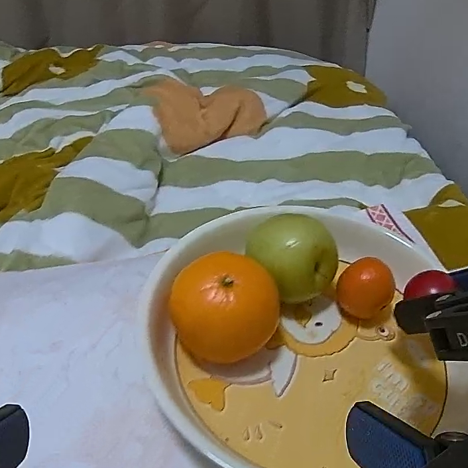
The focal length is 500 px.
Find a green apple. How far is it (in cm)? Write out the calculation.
Position in the image: (295, 248)
Opposite edges: (269, 218), (324, 290)
Size in the image = √((324 − 269)² + (290 − 218)²) = 91 px
Physical size ≈ 5.3 cm
Distance = focal length × physical size / size in the image = 500 × 5.3 / 91 = 29.1 cm
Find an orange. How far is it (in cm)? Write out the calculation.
Position in the image: (221, 298)
Opposite edges: (204, 255), (246, 356)
Size in the image = √((246 − 204)² + (356 − 255)²) = 109 px
Physical size ≈ 5.8 cm
Distance = focal length × physical size / size in the image = 500 × 5.8 / 109 = 26.6 cm
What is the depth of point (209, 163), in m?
0.767
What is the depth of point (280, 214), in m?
0.320
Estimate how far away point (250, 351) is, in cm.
25.6
